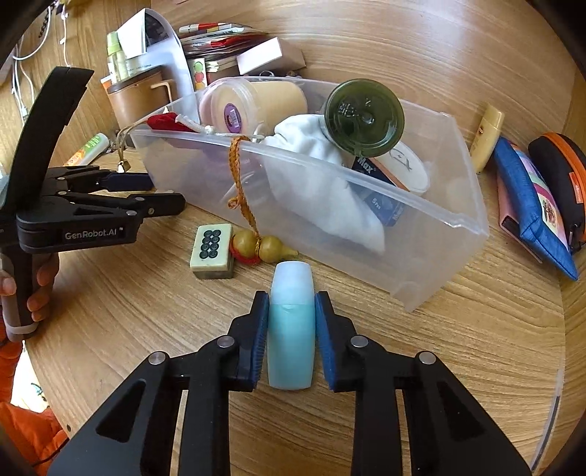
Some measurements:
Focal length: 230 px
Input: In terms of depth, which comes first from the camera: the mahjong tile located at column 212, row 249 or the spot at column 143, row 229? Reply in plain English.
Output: The mahjong tile located at column 212, row 249 is the nearer one.
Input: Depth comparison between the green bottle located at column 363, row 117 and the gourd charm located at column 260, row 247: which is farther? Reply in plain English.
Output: Farther: the gourd charm
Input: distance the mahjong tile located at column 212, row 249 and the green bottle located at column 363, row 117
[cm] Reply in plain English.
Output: Roughly 11.3 centimeters in a straight line.
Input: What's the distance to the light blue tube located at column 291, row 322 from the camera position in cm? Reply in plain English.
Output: The light blue tube located at column 291, row 322 sits about 10.3 centimeters away.
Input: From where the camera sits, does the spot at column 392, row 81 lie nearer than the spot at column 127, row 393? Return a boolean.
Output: false
